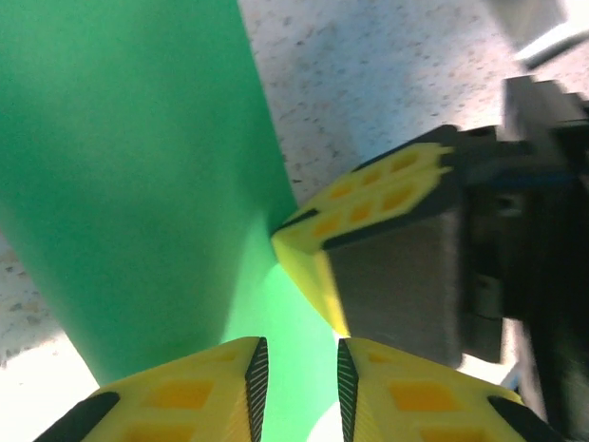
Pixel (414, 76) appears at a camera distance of 16.5 centimetres.
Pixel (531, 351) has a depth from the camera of 9.2 centimetres.
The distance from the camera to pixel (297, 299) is 14.8 centimetres.
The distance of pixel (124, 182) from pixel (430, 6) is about 15.1 centimetres.
